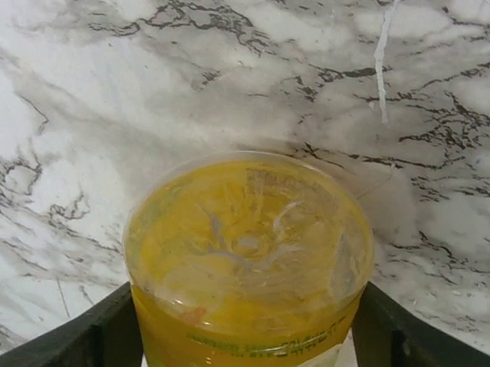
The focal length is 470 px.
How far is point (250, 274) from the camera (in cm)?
11.6
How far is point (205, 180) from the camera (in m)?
0.136
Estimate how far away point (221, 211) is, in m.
0.128
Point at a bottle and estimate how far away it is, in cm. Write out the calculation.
Position in the image: (247, 282)
Edges: (143, 344), (360, 297)
Size in pixels = √((360 - 143)² + (344 - 297)²) = 222 px
True size ≈ 5.9 cm
Depth = focal length · true size / size in pixels = 470 · 5.9 / 222 = 12.5 cm
